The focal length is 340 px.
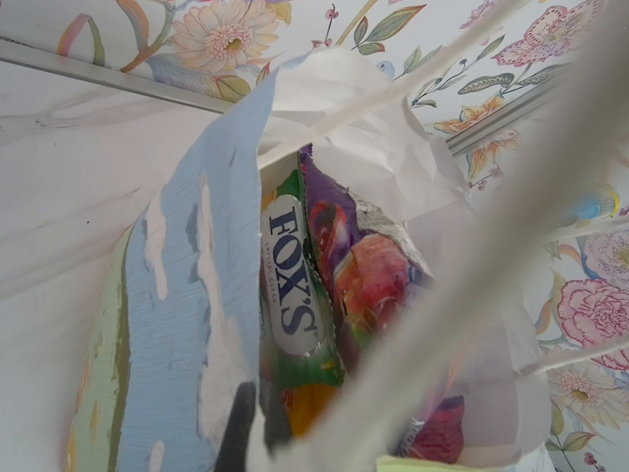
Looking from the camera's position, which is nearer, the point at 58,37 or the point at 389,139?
the point at 389,139

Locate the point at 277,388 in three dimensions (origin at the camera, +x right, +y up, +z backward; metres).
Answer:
(-0.018, -0.064, -0.157)

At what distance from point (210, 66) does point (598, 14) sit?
64.3 cm

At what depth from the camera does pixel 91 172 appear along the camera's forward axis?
0.31 meters

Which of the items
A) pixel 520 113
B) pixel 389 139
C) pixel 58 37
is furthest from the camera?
pixel 520 113

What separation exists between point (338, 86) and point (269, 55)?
0.34 m

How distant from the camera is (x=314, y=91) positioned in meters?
0.18

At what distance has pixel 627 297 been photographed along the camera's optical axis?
2.379 feet

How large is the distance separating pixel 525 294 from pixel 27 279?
90.8 cm

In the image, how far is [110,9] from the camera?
322 millimetres

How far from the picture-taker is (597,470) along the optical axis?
0.76 meters

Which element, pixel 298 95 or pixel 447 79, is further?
pixel 447 79

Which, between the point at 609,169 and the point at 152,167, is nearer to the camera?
the point at 152,167

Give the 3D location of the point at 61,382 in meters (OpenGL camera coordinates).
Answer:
(-0.200, -0.108, -0.242)

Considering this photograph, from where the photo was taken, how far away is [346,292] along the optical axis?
170 millimetres

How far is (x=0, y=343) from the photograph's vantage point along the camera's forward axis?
22.3 cm

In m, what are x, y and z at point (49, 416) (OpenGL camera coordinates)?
(-0.200, -0.128, -0.232)

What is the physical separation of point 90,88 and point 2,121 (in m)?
0.10

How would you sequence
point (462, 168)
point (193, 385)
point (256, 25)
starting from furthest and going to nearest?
point (462, 168), point (256, 25), point (193, 385)

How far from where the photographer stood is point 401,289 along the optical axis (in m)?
0.17

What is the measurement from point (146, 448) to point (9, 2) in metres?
0.41

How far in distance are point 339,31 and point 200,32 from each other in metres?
0.20

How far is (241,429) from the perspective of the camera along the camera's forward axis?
0.08 m
